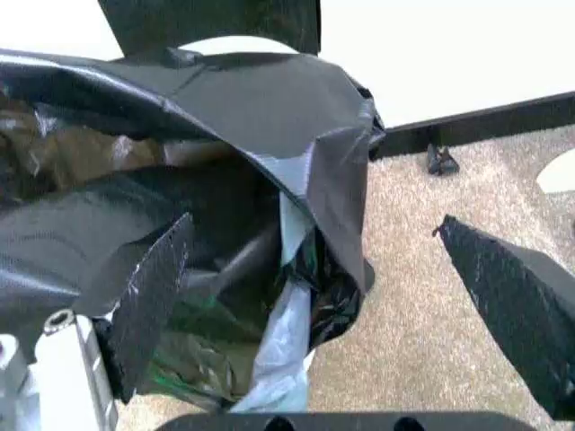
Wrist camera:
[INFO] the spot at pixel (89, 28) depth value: 17 inches
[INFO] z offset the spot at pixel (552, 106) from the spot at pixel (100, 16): 3 inches
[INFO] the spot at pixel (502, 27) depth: 17 inches
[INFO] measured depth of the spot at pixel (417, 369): 15 inches
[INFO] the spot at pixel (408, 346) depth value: 15 inches
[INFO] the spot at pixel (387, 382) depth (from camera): 15 inches
